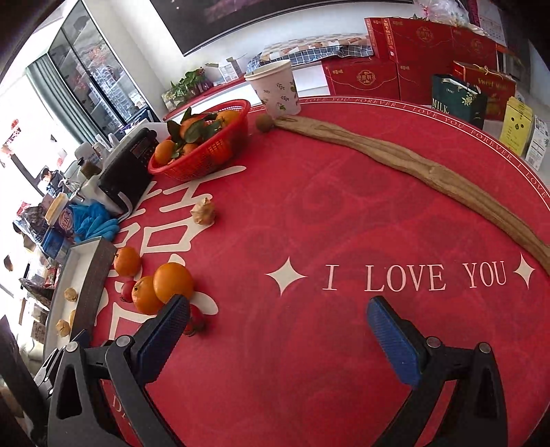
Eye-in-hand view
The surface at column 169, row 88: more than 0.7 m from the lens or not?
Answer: Yes
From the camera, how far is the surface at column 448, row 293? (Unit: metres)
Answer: 0.096 m
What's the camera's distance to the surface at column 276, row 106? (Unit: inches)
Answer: 10.5 in
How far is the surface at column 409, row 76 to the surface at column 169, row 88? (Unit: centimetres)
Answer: 201.2 cm
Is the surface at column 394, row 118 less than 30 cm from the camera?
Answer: Yes
